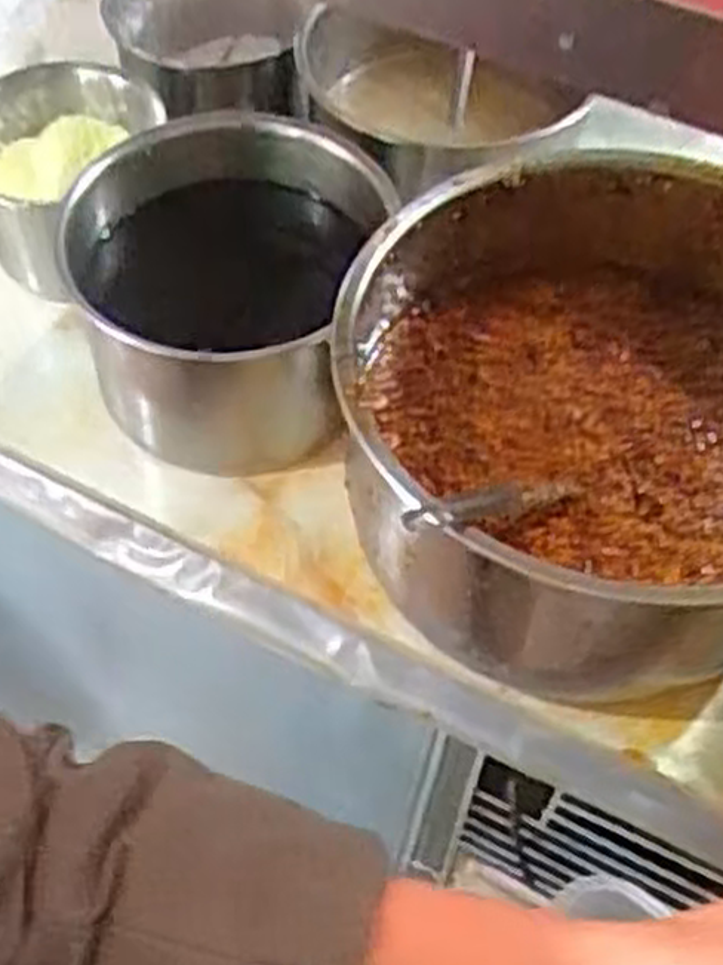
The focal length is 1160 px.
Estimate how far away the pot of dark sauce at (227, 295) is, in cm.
73.0
